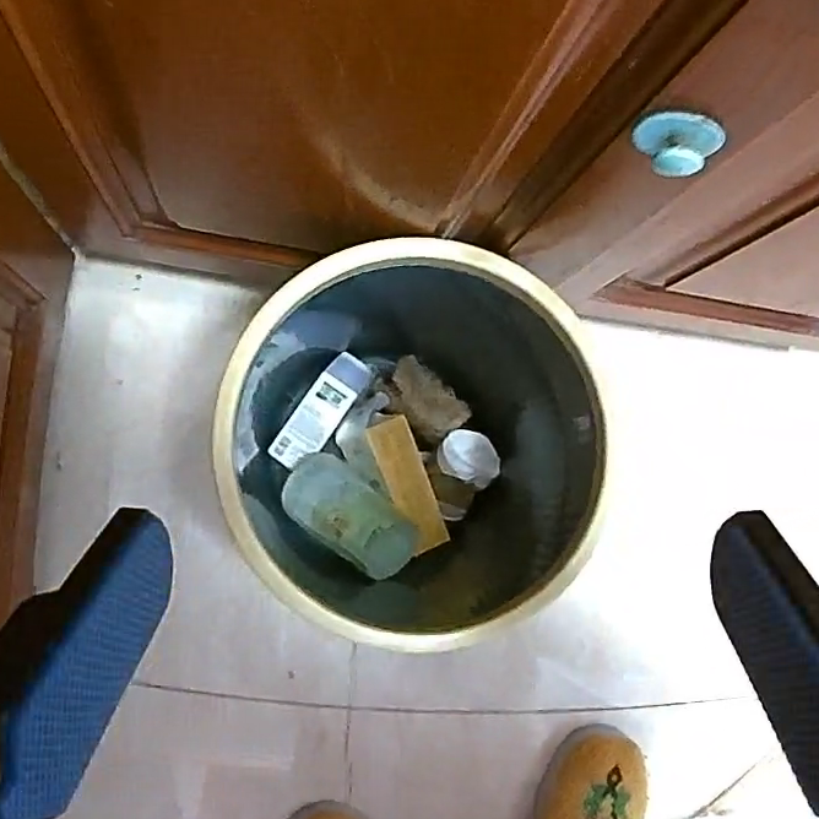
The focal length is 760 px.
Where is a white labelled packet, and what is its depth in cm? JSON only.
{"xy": [320, 408], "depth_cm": 58.8}
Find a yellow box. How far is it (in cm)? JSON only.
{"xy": [406, 476], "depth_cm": 57.6}
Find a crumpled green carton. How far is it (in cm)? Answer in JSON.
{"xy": [345, 513], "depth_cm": 54.8}
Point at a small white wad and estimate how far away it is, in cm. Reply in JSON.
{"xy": [470, 457], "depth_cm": 58.6}
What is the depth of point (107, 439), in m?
0.581
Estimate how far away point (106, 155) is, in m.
0.383
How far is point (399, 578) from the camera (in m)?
0.558
